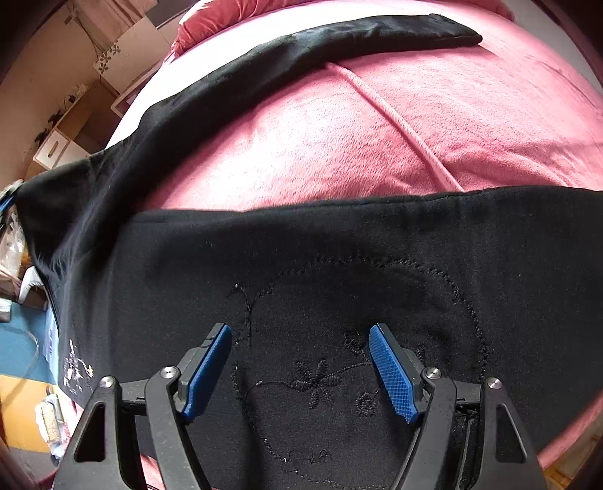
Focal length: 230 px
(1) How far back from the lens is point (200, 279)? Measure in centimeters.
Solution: 15.3 centimeters
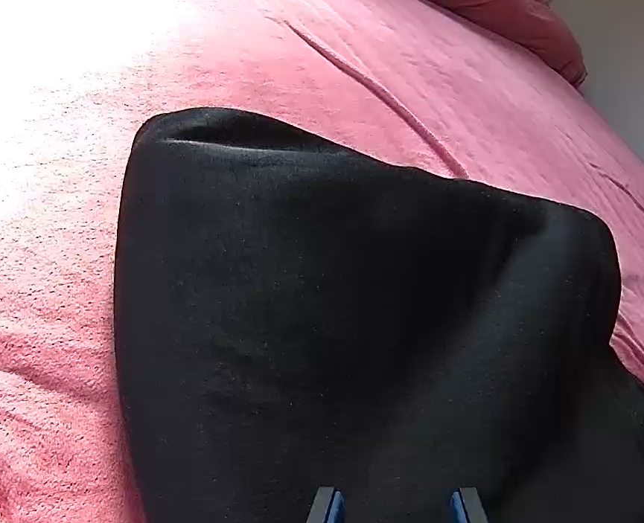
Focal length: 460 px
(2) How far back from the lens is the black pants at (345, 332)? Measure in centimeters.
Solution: 15.6 centimeters
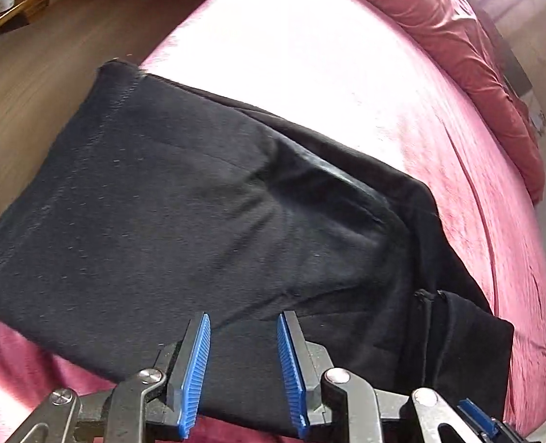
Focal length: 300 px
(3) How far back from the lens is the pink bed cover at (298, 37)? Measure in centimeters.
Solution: 36.1 centimeters
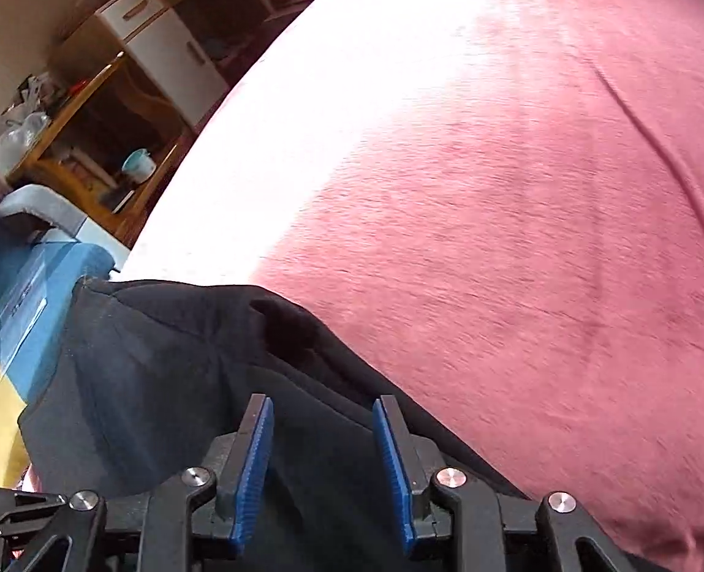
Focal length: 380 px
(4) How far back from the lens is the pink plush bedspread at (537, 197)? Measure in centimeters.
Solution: 24.8 centimeters
